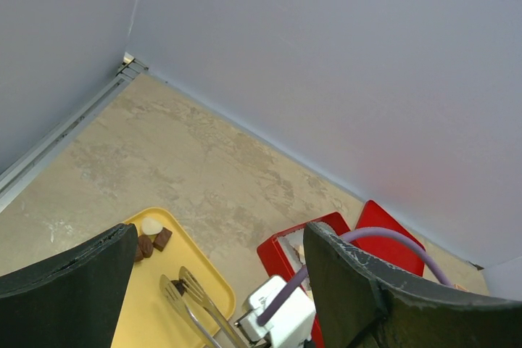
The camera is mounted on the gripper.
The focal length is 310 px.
Could you tell me how far to the left or right the yellow plastic tray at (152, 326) is from the fingers? Roughly is fine.
Answer:
0.11 metres to the left
How far forward is the yellow plastic tray, measured from the fingertips along where the gripper points? Roughly is fine.
Answer:
0.06 metres
